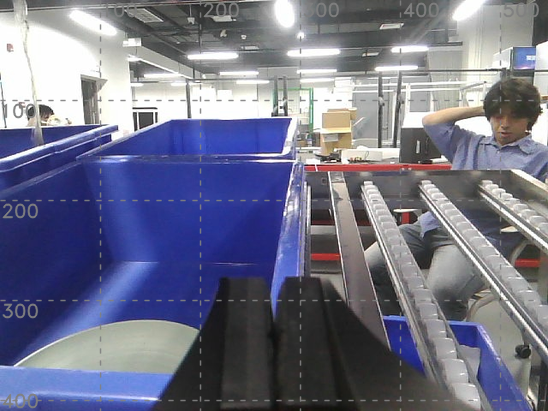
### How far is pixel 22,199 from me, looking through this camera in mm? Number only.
509

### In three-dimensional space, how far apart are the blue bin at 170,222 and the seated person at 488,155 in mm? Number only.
1501

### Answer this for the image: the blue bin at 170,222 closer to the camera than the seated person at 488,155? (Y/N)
Y

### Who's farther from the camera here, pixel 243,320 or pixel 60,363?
pixel 60,363

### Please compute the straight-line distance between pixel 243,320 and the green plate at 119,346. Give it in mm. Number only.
424

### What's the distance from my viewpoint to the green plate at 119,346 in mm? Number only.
464

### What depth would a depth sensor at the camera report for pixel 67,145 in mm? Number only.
659

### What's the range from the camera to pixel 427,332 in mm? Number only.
540

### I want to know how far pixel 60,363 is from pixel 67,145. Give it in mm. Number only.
351

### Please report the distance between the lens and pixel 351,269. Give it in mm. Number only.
667

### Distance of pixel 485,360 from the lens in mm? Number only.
1097

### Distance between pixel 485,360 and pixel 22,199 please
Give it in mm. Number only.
1113

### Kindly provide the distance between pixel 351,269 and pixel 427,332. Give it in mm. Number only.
157

